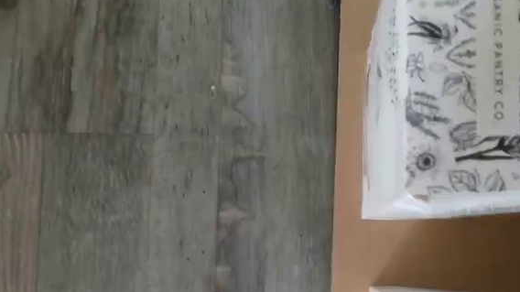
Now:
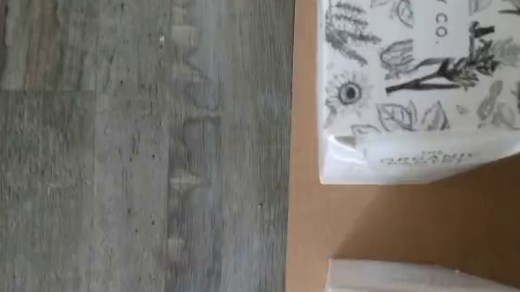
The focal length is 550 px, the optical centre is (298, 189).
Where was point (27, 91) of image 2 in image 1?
[91, 133]
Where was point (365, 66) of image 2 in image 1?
[438, 140]
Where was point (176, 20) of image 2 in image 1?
[225, 71]
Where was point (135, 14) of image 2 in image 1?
[189, 65]
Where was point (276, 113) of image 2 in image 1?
[314, 153]
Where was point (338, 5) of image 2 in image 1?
[416, 93]
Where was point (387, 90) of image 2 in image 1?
[456, 159]
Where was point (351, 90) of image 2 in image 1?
[427, 159]
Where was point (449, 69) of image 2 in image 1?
[505, 144]
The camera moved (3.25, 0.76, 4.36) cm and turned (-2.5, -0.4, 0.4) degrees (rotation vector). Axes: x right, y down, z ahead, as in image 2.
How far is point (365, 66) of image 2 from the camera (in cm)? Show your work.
Same point in image 1: (438, 140)
Lens distortion: small
With the camera's turn undone = (438, 140) rotated by (2.5, 0.4, -0.4) degrees = (442, 115)
Parallax in x = 442 − 365 = 77 px
Pixels from centre = 442 − 298 = 144 px
Depth = (focal length × move right − pixels from centre × move ahead) ÷ parallax = (550 × 3.25 − 144 × 4.36) ÷ 77 = (1787.5 − 627.84) ÷ 77 = 1159.66 ÷ 77 = 15.1 cm
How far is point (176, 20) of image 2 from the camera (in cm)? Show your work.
Same point in image 1: (225, 71)
Lens distortion: small
With the camera's turn undone = (225, 71) rotated by (2.5, 0.4, -0.4) degrees = (227, 46)
Parallax in x = 227 − 176 = 51 px
Pixels from centre = 227 − 298 = -71 px
Depth = (focal length × move right − pixels from centre × move ahead) ÷ parallax = (550 × 3.25 − (-71) × 4.36) ÷ 51 = (1787.5 − (-309.56)) ÷ 51 = 2097.06 ÷ 51 = 41.1 cm
